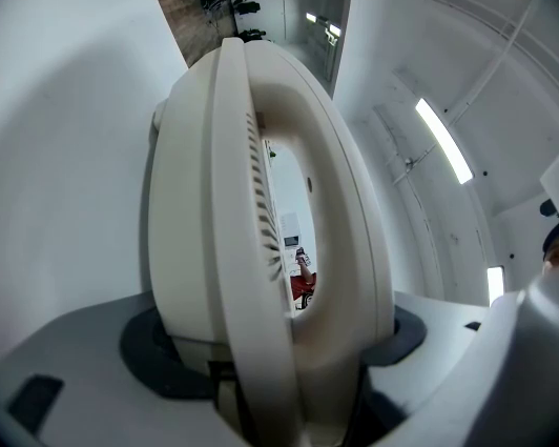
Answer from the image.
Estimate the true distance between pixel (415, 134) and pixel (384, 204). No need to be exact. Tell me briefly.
My estimate is 1.3 metres.
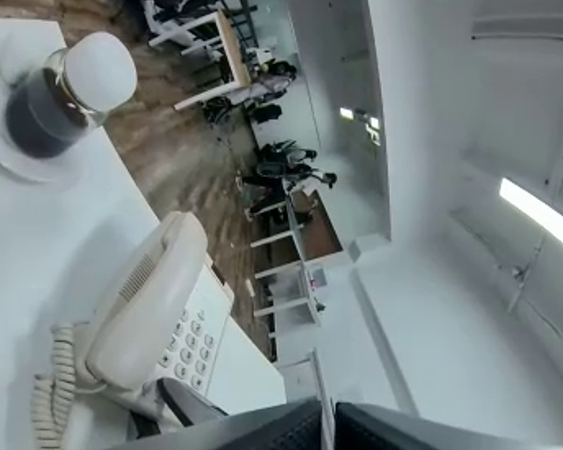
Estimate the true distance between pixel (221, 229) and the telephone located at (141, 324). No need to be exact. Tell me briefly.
My estimate is 2.6 metres.
